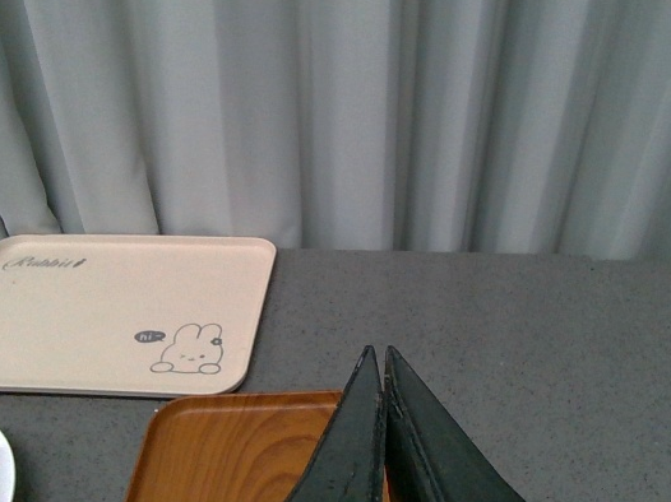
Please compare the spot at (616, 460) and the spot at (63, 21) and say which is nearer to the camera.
The closer one is the spot at (616, 460).
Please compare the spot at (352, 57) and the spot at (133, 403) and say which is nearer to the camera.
The closer one is the spot at (133, 403).
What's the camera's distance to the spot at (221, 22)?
The spot at (221, 22) sits about 515 millimetres away.
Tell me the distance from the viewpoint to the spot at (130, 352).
The depth is 507 millimetres.
